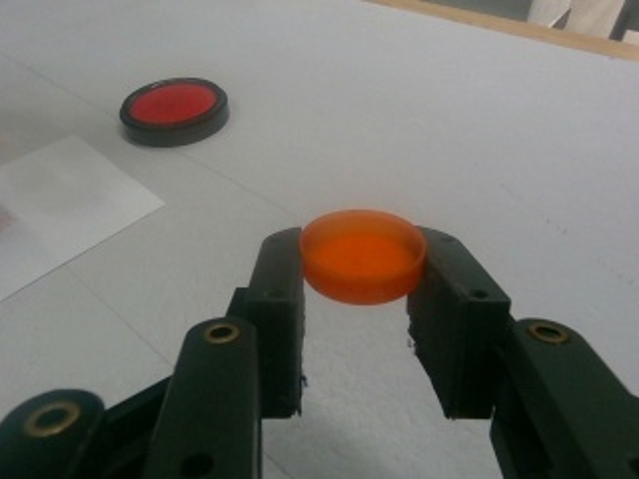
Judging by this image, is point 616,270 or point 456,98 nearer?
point 616,270

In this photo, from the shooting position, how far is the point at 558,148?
0.254 m

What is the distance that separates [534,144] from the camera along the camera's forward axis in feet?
0.847

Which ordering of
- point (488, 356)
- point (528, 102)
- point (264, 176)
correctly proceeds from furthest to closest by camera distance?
point (528, 102) > point (264, 176) > point (488, 356)

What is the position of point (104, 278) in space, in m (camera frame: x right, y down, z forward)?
(-0.096, 0.017, 0.193)

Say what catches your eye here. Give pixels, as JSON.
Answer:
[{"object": "shallow orange cap", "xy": [362, 248]}]

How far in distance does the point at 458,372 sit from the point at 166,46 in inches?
15.46

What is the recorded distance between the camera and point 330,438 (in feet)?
0.467

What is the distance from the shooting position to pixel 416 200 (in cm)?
22.5

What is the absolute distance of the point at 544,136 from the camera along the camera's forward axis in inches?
10.38

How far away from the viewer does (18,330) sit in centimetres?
17.5

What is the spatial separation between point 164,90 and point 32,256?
0.474 ft

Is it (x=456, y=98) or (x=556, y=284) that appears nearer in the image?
(x=556, y=284)

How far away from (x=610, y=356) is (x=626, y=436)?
135mm

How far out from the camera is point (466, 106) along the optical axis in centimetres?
29.2

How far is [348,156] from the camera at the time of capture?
0.255 meters

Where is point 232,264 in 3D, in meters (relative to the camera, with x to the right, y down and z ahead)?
(-0.039, 0.011, 0.197)

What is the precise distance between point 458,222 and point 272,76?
195 mm
